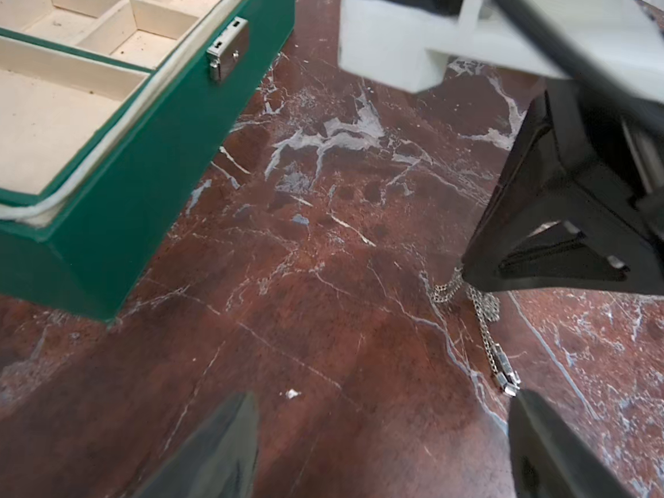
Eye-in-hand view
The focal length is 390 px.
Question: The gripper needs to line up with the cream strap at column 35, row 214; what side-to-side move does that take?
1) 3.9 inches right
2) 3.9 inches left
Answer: 2)

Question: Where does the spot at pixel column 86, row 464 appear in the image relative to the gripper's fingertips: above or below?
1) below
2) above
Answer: 1)

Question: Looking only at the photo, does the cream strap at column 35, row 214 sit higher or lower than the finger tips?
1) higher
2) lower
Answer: 1)

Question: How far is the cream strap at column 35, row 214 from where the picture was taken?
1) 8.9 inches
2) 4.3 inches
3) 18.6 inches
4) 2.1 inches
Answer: 2)

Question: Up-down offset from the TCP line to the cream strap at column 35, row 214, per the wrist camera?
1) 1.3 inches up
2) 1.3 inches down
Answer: 1)

